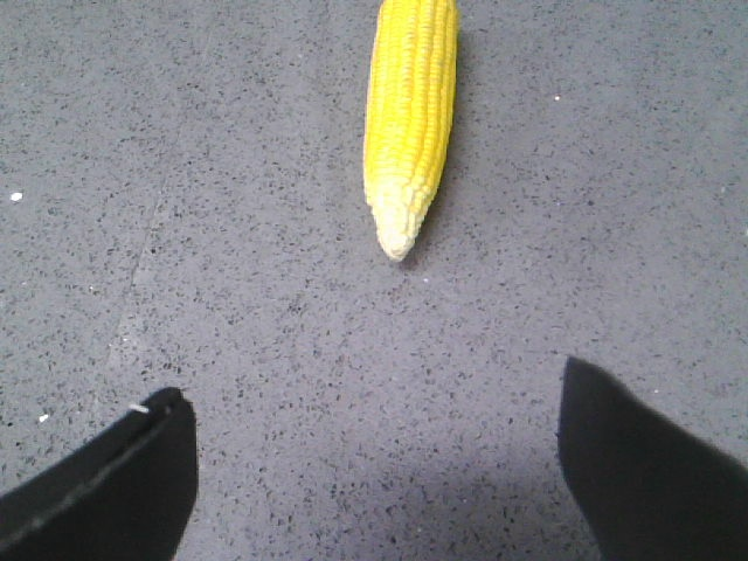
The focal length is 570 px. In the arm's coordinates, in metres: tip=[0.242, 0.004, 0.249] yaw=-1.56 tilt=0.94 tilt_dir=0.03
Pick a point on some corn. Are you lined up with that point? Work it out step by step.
Corn: pixel (414, 57)
Spot straight below the gripper: (396, 535)
Error right in the picture: about 0.017 m
Error up in the picture: about 0.227 m
Picture right, in the arm's axes = (cos(yaw), sin(yaw)) = (cos(-1.56), sin(-1.56)) = (0.011, -1.000)
Picture up, in the arm's axes = (-sin(yaw), cos(yaw)) = (1.000, 0.011)
Move = error right * picture right + error up * picture up = 0.017 * (0.011, -1.000) + 0.227 * (1.000, 0.011) = (0.227, -0.015) m
Target = tip + move = (0.242, 0.004) + (0.227, -0.015) = (0.469, -0.011) m
Length of the move = sqrt(0.227^2 + (-0.015)^2) = 0.227 m
Lined up (within 0.02 m)? 0.227 >= 0.02, so no
